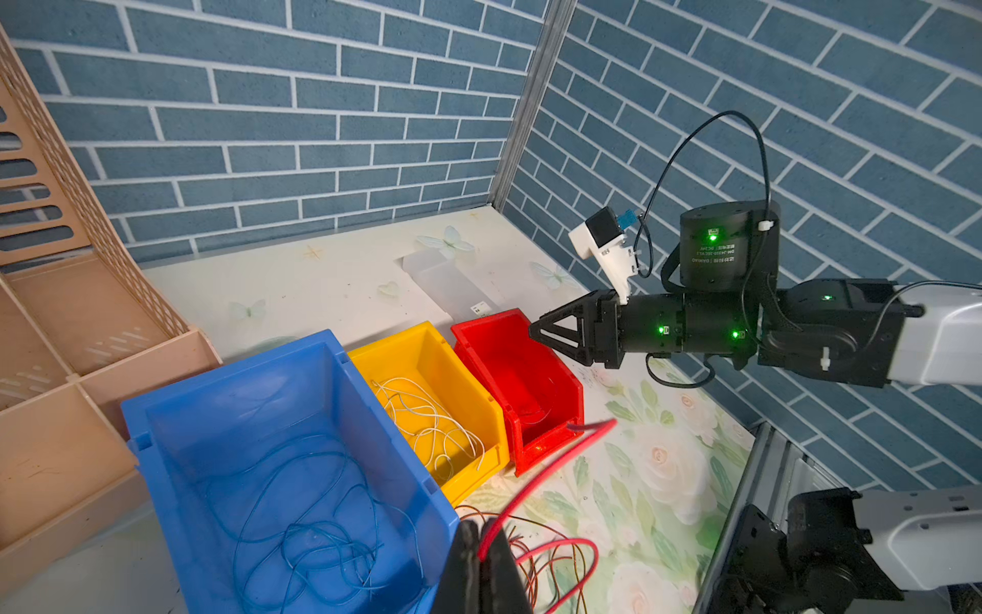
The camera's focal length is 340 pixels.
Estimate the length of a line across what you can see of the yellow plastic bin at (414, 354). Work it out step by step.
Actual size ≈ 18.0 cm
Edge pixels: (391, 335), (490, 476)
Size in the image = √((490 − 391)² + (476 − 335)²) = 172 px
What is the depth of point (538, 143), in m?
0.753
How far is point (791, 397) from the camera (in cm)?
58.2
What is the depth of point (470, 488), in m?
0.353
